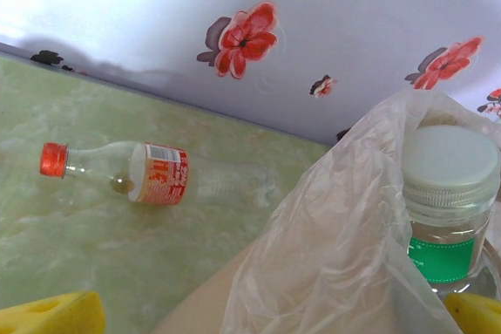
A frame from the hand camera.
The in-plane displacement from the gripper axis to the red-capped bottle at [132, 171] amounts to 142 millimeters left and 87 millimeters down.
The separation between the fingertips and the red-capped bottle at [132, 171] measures 288 millimeters.
